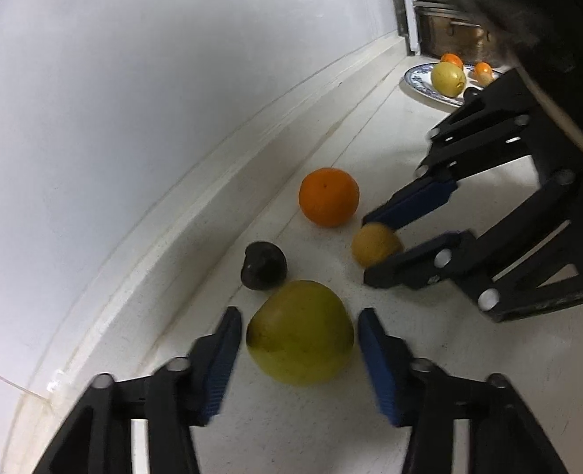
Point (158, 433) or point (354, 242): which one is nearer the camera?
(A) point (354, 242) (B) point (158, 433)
B

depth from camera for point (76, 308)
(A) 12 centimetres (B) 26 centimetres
A

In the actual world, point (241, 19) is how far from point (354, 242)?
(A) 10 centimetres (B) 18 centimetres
B

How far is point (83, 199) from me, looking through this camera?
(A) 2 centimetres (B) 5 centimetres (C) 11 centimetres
C

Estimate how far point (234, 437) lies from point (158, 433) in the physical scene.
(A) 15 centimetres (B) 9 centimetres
B

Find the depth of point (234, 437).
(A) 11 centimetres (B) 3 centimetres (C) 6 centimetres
A

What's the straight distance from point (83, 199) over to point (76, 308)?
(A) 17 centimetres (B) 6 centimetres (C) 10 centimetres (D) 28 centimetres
B

